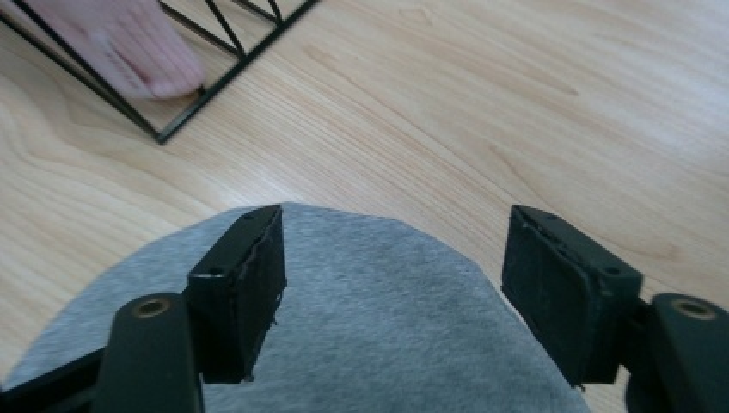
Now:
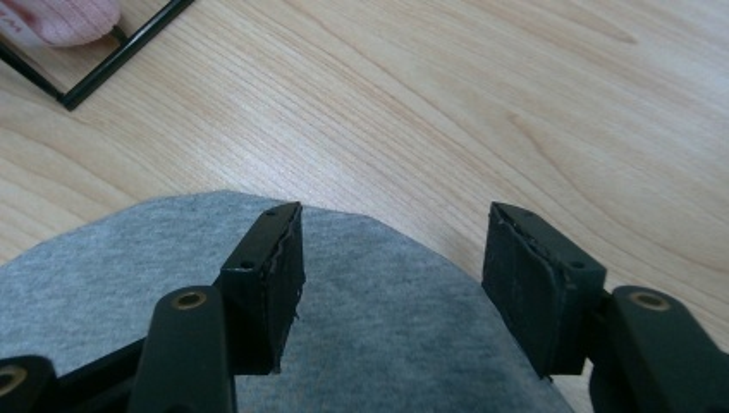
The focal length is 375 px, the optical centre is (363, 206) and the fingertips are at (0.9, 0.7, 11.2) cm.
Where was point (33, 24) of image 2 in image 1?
[148, 84]
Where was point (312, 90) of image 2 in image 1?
[345, 129]
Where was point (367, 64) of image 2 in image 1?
[385, 110]
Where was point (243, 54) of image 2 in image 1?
[291, 102]
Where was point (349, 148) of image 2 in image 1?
[376, 171]
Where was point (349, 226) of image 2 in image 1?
[382, 226]
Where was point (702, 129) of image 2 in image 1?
[626, 156]
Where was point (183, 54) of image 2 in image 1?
[245, 102]
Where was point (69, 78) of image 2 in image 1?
[159, 120]
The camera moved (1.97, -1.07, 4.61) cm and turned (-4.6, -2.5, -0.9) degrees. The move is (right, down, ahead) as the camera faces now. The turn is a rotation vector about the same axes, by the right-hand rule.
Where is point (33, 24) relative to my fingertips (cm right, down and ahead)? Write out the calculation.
In image 1: (148, 84)
Lens distortion: small
Corrected for the turn = (148, 84) rotated by (4.6, 2.5, 0.9) degrees = (165, 50)
Parallax in x = 165 − 33 = 132 px
Pixels from centre = 165 − 363 = -198 px
Depth = (focal length × move right − pixels from centre × move ahead) / parallax = (375 × 1.97 − (-198) × 4.61) / 132 = (738.75 − (-912.78)) / 132 = 1651.53 / 132 = 12.5 cm
Right of the camera = (x − centre x) × depth / focal length = (33 − 363) × 12.5 / 375 = -11.0 cm
Down from the camera = (y − centre y) × depth / focal length = (24 − 206) × 12.5 / 375 = -6.1 cm
From the fingertips = (right, down, depth) − fingertips = (-11.0, -6.1, 12.5) − (0.9, 0.7, 11.2) = (-11.9, -6.8, 1.3) cm
Is that point where the fingertips would close? no
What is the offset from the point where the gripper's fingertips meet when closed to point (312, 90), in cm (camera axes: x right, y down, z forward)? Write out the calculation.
In image 1: (345, 129)
Lens distortion: small
Corrected for the turn = (345, 129) rotated by (4.6, 2.5, 0.9) degrees = (363, 97)
Parallax in x = 363 − 312 = 51 px
Pixels from centre = 363 − 363 = 0 px
Depth = (focal length × move right − pixels from centre × move ahead) / parallax = (375 × 1.97 − 0 × 4.61) / 51 = (738.75 − 0) / 51 = 738.75 / 51 = 14.5 cm
Right of the camera = (x − centre x) × depth / focal length = (312 − 363) × 14.5 / 375 = -2.0 cm
Down from the camera = (y − centre y) × depth / focal length = (90 − 206) × 14.5 / 375 = -4.5 cm
From the fingertips = (right, down, depth) − fingertips = (-2.0, -4.5, 14.5) − (0.9, 0.7, 11.2) = (-2.9, -5.2, 3.3) cm
Is that point where the fingertips would close? no
